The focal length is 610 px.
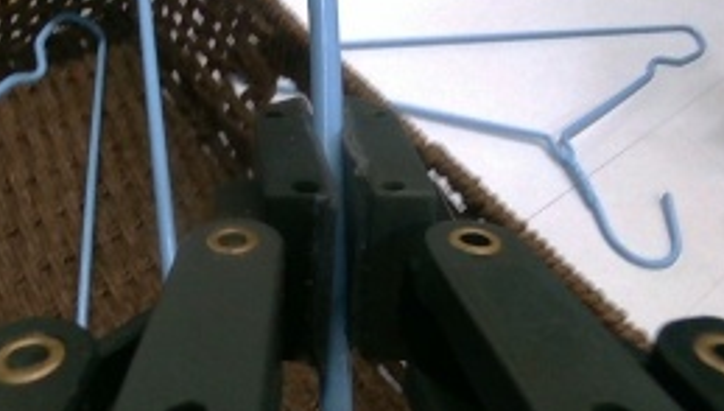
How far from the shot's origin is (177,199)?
0.30 meters

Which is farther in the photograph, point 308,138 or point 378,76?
point 378,76

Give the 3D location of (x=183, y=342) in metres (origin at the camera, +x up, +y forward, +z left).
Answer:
(-0.014, 0.060, 0.018)

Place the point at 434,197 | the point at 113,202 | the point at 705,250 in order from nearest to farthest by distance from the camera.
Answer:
the point at 434,197
the point at 113,202
the point at 705,250

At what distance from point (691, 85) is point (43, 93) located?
1.505 ft

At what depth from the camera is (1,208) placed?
27.6 cm

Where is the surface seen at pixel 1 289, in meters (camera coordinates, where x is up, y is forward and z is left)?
(-0.038, 0.253, 0.162)

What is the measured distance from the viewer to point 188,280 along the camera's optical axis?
7.0 centimetres

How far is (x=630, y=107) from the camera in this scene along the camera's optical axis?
45.6 centimetres

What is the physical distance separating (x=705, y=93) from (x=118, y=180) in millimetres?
430

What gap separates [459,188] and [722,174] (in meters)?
0.30

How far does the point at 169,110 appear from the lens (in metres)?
0.34

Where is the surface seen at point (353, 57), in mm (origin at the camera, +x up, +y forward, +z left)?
(100, 414, 7)

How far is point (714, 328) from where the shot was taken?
71 mm

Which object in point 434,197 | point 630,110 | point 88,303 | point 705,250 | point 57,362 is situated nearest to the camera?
point 57,362

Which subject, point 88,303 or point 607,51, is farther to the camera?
point 607,51

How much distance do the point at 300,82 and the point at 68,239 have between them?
13.6cm

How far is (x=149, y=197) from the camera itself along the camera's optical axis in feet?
0.99

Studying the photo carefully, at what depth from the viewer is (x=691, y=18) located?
0.55 meters

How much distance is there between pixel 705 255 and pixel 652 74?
0.534 ft

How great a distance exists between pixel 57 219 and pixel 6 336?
0.807ft

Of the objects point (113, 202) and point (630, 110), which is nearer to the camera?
point (113, 202)

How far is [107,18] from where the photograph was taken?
359 millimetres
